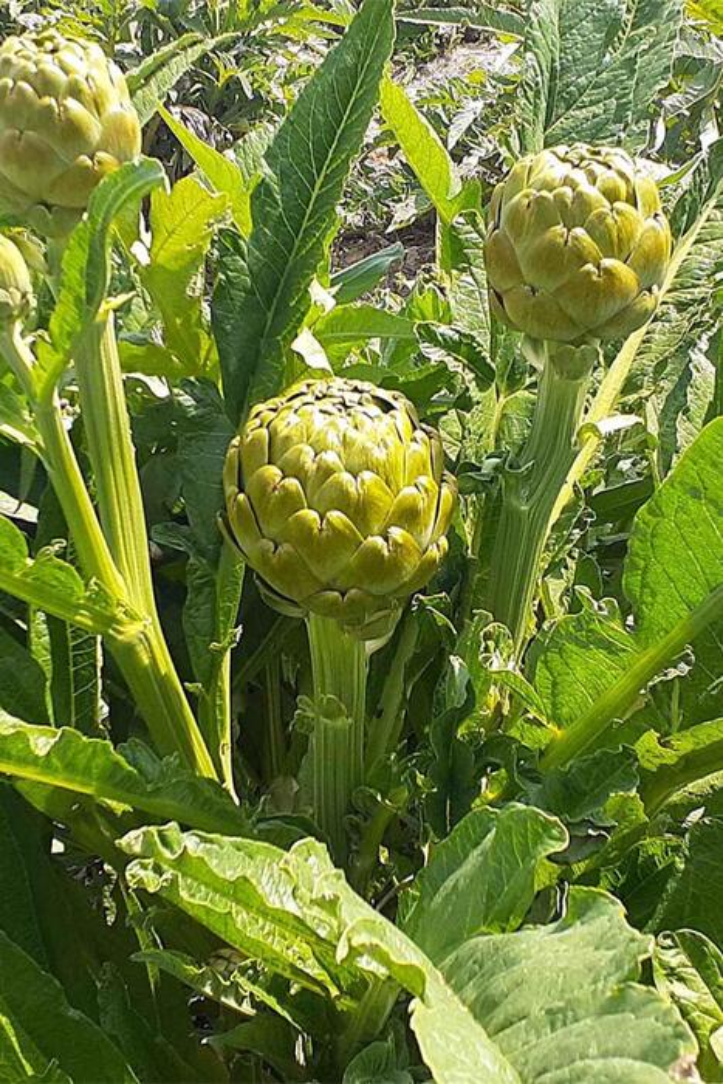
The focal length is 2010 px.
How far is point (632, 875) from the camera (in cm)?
93.8
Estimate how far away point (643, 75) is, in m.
1.135
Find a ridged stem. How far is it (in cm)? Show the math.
Location: (102, 566)
Edges: (10, 327), (202, 773)
Apparent size = sqrt((202 - 10)^2 + (773 - 327)^2) = 486 px
Actual size: about 22.9 cm
Distance = focal length * actual size / apparent size = 2010 * 22.9 / 486 = 94.7 cm
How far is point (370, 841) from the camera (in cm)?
97.6
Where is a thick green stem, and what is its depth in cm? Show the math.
Location: (536, 496)
Edges: (517, 654), (585, 353)
Apparent size = sqrt((585 - 517)^2 + (654 - 353)^2) = 309 px
Actual size: about 15.1 cm
Distance = focal length * actual size / apparent size = 2010 * 15.1 / 309 = 98.2 cm
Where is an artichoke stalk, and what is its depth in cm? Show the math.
Location: (564, 316)
Edges: (517, 651), (592, 149)
Apparent size = sqrt((592 - 517)^2 + (651 - 149)^2) = 508 px
Actual size: about 22.8 cm
Distance = focal length * actual size / apparent size = 2010 * 22.8 / 508 = 90.2 cm
